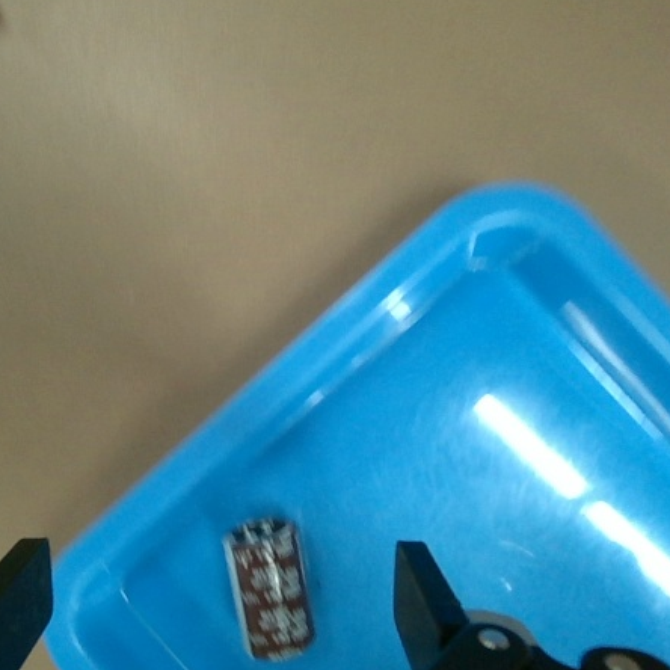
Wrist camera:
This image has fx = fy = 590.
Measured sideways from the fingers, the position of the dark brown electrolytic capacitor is 1.2 cm right.
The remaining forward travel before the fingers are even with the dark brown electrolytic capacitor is 5.5 cm.
